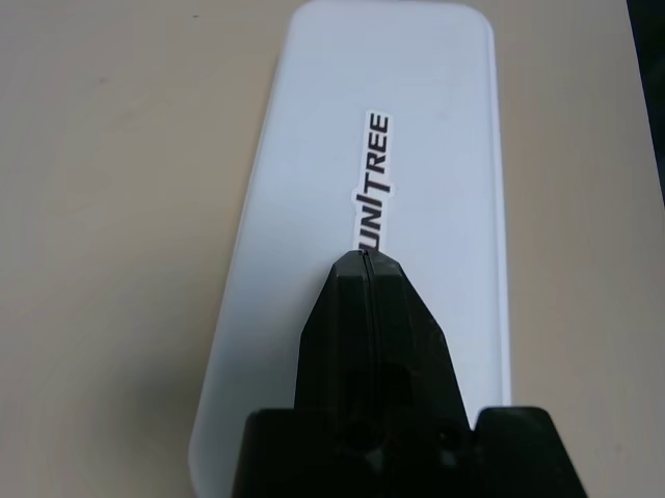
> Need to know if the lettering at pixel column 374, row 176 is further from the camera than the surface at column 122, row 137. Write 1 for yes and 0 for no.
0
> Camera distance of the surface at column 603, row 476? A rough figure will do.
13cm
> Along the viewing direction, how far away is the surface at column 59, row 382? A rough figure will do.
13cm
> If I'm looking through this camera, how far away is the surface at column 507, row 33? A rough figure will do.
21cm
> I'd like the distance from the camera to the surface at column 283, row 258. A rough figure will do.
13cm
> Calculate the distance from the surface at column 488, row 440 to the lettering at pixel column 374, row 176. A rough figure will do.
10cm
